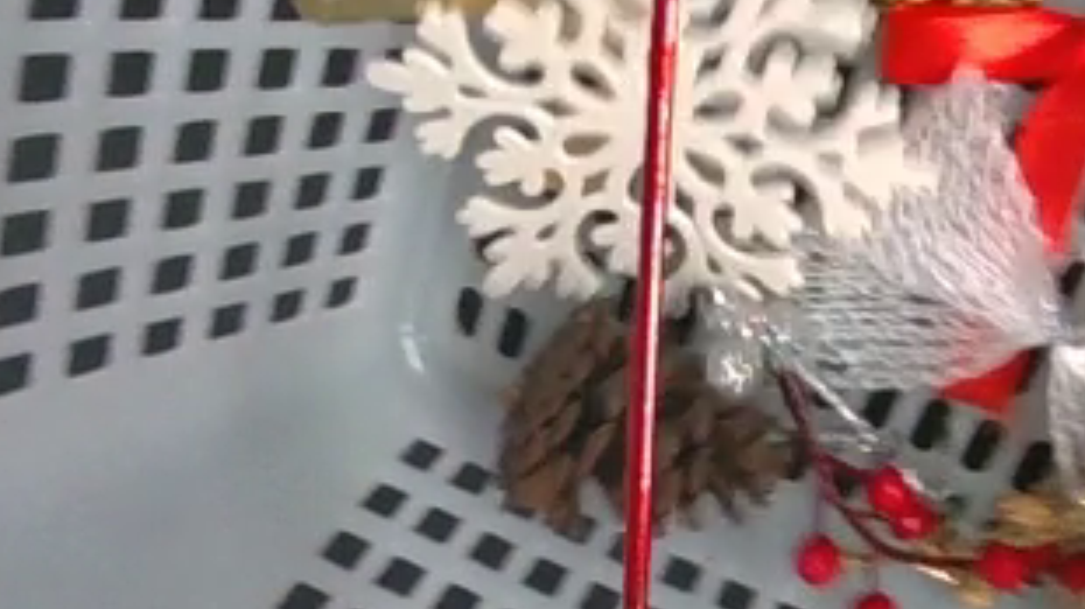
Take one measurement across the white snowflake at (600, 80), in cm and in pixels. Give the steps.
Actual size ≈ 8.1 cm
Opposite edges: (376, 64), (896, 103)
Apparent size = √((896 − 376)² + (103 − 64)²) = 521 px
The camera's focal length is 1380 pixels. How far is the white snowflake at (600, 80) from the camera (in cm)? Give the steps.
Depth = focal length × actual size ÷ apparent size = 1380 × 8.1 ÷ 521 = 21.5 cm
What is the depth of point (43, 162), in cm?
17.4
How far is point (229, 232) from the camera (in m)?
0.211
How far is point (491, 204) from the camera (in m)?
0.227
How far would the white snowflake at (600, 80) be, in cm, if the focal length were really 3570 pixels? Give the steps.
Depth = focal length × actual size ÷ apparent size = 3570 × 8.1 ÷ 521 = 55.5 cm
